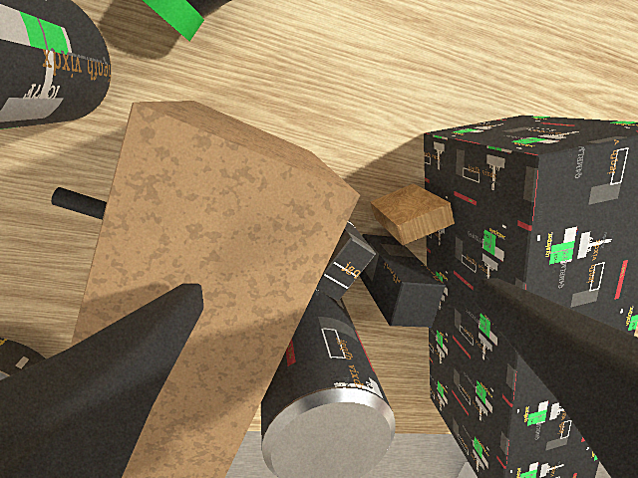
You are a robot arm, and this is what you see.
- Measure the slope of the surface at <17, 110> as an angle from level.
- 90 degrees
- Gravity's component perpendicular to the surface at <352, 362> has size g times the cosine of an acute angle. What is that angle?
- 90 degrees
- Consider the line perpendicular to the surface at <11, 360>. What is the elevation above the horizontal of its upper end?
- 0 degrees
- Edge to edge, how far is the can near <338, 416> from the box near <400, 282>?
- 2 centimetres
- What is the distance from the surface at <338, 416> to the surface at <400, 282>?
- 8 centimetres
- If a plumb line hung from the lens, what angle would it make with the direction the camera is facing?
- 24 degrees
